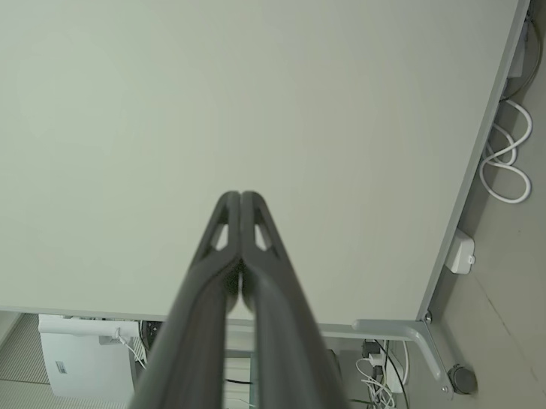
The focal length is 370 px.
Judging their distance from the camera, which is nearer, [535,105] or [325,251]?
[535,105]

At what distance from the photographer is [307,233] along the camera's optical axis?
872mm

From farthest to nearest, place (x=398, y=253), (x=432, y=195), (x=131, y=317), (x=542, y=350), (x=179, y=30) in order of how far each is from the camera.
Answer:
1. (x=131, y=317)
2. (x=398, y=253)
3. (x=432, y=195)
4. (x=542, y=350)
5. (x=179, y=30)

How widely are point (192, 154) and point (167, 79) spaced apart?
0.161 meters

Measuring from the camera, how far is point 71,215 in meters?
0.827

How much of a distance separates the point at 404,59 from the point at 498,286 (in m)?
0.520

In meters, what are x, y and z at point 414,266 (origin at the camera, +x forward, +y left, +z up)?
(0.936, -0.343, -0.152)

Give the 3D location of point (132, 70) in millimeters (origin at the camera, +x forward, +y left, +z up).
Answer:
(656, 263, 252)

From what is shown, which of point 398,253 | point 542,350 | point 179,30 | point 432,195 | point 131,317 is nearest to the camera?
point 179,30

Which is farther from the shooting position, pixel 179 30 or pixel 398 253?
pixel 398 253

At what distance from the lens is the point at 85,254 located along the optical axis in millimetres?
891

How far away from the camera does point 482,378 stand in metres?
0.869

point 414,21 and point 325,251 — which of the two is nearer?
point 414,21

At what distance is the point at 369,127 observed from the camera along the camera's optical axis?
73.4 centimetres

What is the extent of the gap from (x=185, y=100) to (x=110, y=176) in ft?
0.814

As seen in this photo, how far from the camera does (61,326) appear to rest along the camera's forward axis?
118.6 cm

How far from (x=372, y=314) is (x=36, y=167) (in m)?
0.905

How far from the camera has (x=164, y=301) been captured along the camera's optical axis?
981mm

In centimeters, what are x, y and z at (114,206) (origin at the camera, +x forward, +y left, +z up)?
(81.9, 36.4, -0.6)

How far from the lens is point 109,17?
0.605m

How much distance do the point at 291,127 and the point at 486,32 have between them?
1.243 ft

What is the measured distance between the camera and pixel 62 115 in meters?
0.699

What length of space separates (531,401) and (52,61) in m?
1.097
